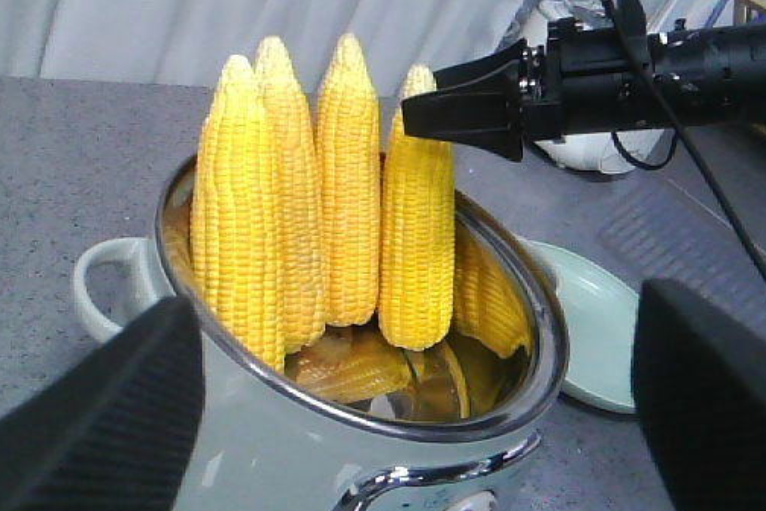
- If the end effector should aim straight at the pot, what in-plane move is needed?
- Left: 5.0 cm / down: 17.4 cm.
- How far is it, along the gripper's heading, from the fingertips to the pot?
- 15.2 cm.
